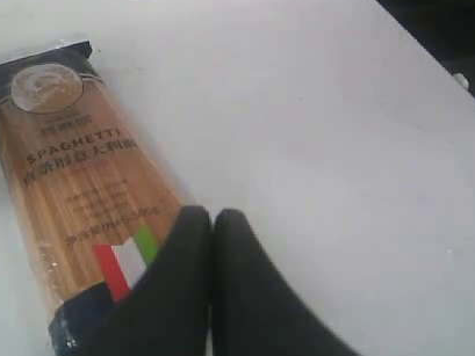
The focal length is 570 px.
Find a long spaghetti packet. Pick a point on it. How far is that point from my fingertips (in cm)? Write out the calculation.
Where the fingertips would meet: at (208, 250), depth ≈ 12.0 cm
Long spaghetti packet: at (98, 206), depth ≈ 32.0 cm
Forward = object depth - fingertip depth = 32.0 - 12.0 = 20.0 cm
Right of the fingertips ≈ -6.3 cm
Down from the fingertips ≈ 2.9 cm
Total distance = sqrt(forward^2 + right^2 + down^2) = sqrt(20.0^2 + (-6.3)^2 + 2.9^2) = 21.2 cm
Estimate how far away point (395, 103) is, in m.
0.428
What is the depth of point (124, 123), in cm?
39.5
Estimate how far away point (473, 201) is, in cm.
34.3
